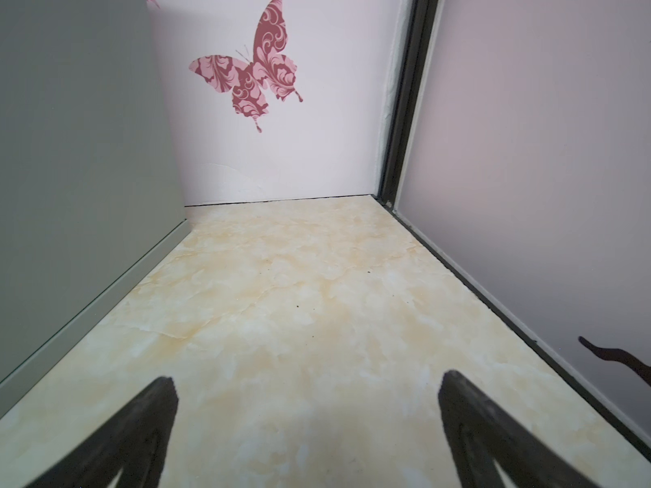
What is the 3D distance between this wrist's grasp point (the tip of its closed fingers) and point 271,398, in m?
0.137

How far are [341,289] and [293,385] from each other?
4.78 inches

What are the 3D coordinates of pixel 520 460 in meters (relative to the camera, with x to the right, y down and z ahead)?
(0.043, 0.045, 0.067)

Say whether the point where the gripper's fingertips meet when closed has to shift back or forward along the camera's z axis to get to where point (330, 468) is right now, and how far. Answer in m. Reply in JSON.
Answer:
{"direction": "forward", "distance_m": 0.086}

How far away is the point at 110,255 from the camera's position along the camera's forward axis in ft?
0.844

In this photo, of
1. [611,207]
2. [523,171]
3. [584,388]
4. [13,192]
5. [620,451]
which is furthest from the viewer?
[523,171]

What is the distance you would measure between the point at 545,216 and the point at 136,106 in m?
0.457

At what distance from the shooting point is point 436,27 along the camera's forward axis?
0.440 m

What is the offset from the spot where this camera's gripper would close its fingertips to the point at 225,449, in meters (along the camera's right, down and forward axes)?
(-0.059, 0.081, 0.086)

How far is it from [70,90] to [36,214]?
0.095 metres

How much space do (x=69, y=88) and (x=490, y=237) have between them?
0.483 m

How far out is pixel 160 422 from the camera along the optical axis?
0.278 feet

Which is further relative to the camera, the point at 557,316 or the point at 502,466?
the point at 557,316

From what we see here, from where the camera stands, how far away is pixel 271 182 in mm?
531

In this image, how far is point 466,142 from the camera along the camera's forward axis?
414 mm

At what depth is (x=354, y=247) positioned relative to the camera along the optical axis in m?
0.392

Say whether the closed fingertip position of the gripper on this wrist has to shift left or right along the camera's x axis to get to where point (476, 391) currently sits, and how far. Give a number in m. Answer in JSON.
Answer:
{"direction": "right", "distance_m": 0.051}

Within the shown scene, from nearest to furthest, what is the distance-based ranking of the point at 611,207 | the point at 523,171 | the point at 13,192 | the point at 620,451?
the point at 13,192 < the point at 620,451 < the point at 611,207 < the point at 523,171

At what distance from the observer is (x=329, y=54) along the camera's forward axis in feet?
1.521

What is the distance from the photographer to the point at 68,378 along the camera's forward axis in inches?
8.11

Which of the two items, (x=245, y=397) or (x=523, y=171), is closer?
(x=245, y=397)

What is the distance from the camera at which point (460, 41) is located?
1.322ft

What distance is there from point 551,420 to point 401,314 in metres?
0.128

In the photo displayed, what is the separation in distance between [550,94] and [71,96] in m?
0.457

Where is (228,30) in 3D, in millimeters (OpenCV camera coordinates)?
(-152, -312, 403)

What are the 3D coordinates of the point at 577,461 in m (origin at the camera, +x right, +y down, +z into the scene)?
(0.168, 0.136, 0.203)
